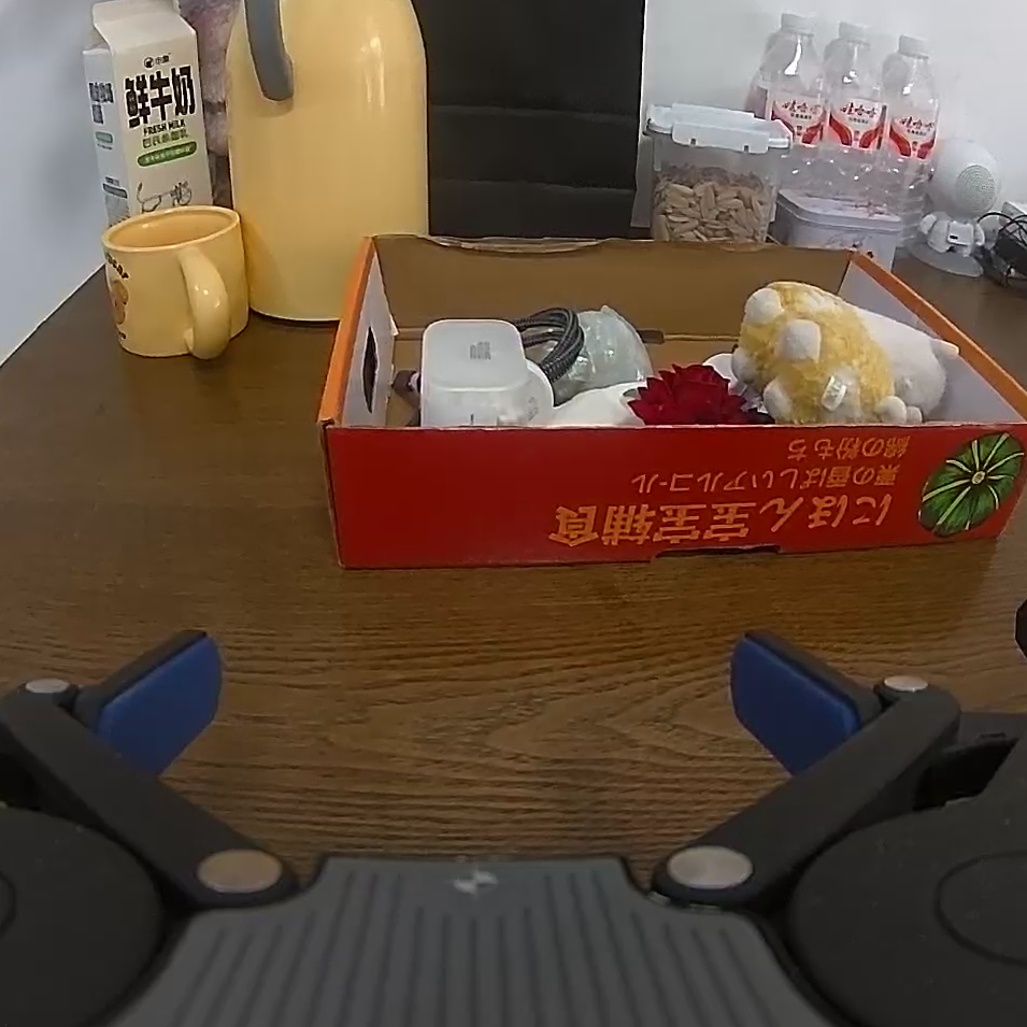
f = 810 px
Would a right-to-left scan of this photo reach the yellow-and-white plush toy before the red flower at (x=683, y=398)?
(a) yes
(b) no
(a)

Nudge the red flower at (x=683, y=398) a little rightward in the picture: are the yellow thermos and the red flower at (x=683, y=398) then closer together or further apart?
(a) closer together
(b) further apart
(b)

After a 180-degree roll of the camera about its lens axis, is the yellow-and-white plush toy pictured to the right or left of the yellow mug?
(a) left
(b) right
(a)

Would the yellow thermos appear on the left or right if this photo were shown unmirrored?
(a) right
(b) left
(b)

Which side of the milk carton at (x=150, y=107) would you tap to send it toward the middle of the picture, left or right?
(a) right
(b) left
(b)

